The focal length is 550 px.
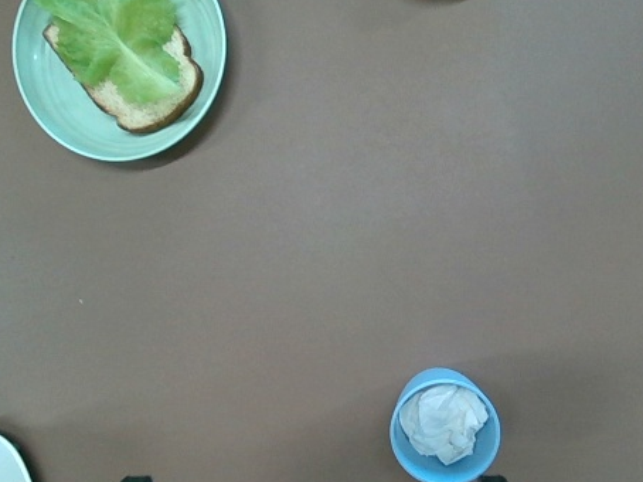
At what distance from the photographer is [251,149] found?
51.5cm

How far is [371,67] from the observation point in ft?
1.64

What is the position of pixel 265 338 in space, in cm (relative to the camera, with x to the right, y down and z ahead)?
(-5.2, 9.0, 50.8)

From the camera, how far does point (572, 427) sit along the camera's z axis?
1.520ft

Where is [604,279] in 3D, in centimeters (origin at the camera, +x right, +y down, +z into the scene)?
(24.7, 3.4, 46.4)

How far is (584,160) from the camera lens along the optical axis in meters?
0.47

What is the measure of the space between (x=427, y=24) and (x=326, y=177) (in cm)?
16.1

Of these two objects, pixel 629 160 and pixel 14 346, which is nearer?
pixel 629 160

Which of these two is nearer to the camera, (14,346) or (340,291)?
(340,291)

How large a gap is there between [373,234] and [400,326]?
0.284 ft

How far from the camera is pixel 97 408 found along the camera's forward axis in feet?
1.75

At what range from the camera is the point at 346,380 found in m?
0.50

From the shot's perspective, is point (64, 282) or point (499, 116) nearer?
point (499, 116)

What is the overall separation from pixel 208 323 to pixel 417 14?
1.106ft

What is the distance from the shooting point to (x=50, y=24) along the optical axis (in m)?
0.53

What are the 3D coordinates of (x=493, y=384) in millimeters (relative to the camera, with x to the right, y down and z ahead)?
(154, 129, 475)

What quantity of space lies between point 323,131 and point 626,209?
0.28m

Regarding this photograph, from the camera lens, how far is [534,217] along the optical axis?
47.5 cm

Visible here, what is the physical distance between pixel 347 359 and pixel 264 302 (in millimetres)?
93

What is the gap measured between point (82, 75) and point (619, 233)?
1.617ft

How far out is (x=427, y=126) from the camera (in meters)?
0.49
